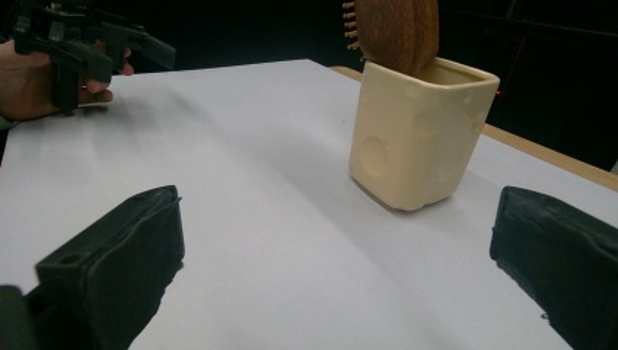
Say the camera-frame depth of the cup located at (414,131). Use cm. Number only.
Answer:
22.0
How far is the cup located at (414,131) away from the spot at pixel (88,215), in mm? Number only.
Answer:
249
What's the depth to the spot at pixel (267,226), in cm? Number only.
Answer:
24.0
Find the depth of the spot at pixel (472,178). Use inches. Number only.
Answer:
12.6
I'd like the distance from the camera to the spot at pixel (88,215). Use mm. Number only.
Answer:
238
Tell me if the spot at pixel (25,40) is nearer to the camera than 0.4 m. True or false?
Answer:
True
